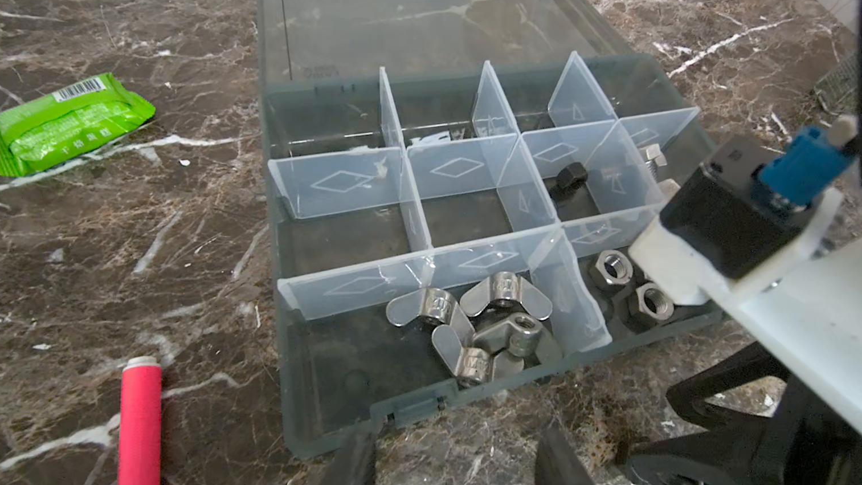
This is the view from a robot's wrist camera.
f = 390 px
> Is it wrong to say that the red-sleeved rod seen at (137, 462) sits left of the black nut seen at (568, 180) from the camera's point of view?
No.
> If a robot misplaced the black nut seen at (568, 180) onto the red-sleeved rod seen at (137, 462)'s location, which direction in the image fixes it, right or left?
Right.
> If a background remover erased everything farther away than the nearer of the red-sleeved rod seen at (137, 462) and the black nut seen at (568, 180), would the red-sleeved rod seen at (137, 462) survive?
Yes.
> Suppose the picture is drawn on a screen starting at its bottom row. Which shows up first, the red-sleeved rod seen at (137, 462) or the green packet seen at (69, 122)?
The red-sleeved rod.
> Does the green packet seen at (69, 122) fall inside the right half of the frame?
No.
